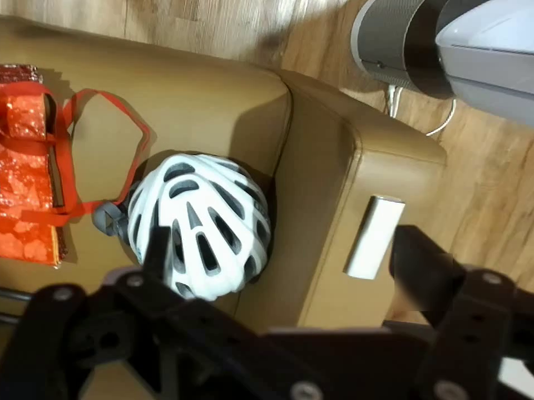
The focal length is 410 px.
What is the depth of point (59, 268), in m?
0.688
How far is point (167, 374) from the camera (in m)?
0.100
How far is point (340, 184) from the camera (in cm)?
41.6
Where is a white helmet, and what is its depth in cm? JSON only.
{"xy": [198, 196], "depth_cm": 52.7}
